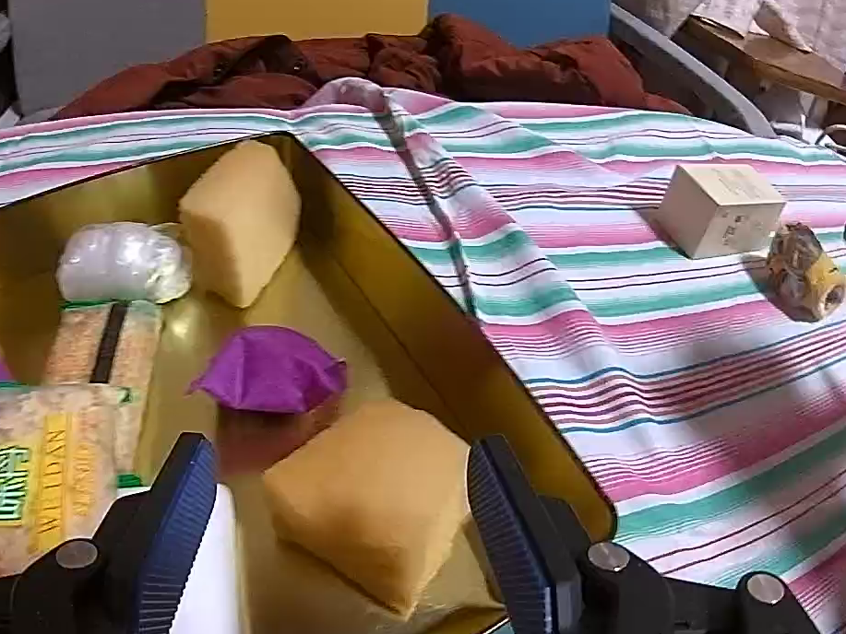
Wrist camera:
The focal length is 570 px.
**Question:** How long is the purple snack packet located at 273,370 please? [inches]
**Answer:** roughly 2.2 inches

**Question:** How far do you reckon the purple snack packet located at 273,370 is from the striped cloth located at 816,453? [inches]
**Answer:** roughly 11.9 inches

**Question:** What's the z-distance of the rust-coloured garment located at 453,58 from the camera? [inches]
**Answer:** roughly 28.4 inches

